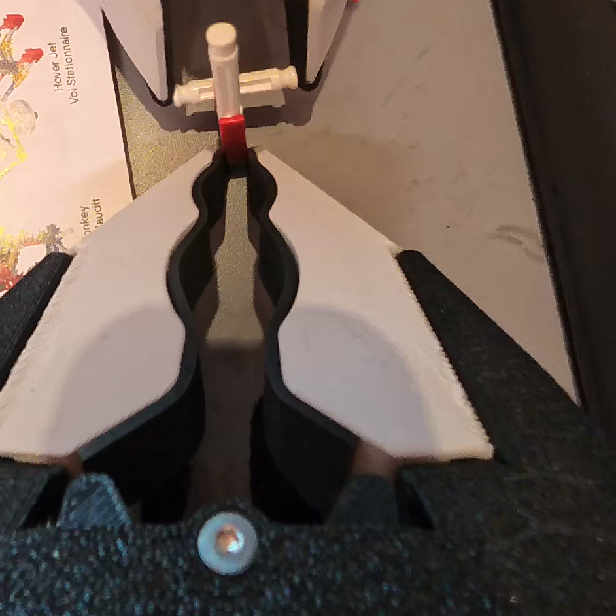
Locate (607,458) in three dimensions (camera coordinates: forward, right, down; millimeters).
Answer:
(72, 34, 16)

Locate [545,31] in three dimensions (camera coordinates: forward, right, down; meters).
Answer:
(0.158, 0.072, -0.087)

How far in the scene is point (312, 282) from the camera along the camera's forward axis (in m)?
0.090

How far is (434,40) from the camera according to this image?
0.536 ft

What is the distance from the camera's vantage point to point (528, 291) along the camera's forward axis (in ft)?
0.580

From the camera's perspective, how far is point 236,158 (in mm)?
134

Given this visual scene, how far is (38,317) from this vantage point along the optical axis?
0.079 m

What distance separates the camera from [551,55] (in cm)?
15.9

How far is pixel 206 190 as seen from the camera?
112 mm

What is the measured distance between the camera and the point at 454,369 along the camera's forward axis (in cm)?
8.0

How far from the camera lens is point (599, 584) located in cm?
6.2
